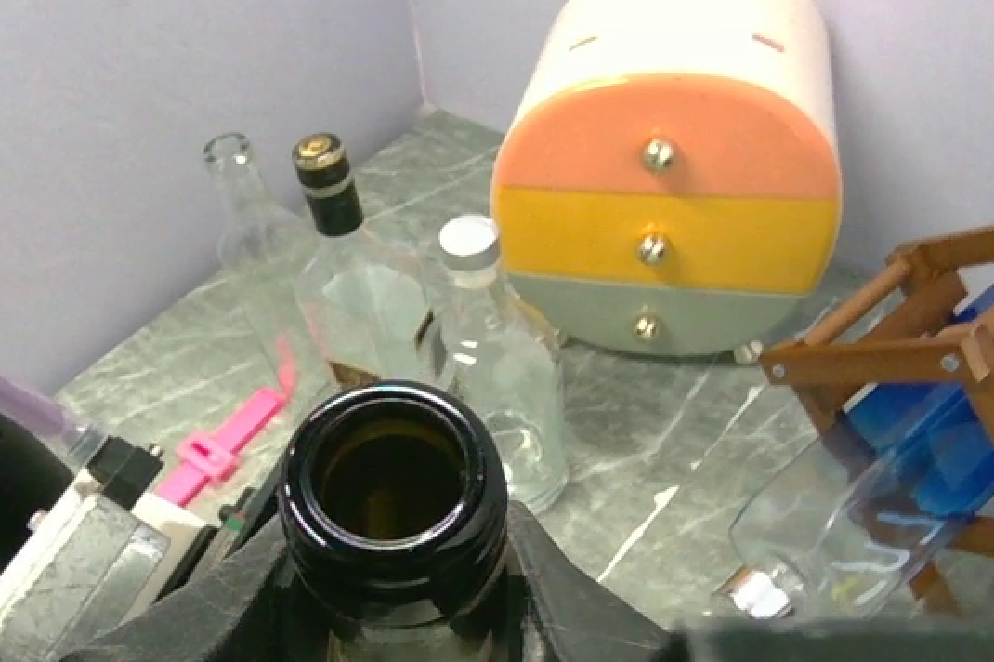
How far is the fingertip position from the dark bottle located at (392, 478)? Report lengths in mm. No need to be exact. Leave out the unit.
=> 29
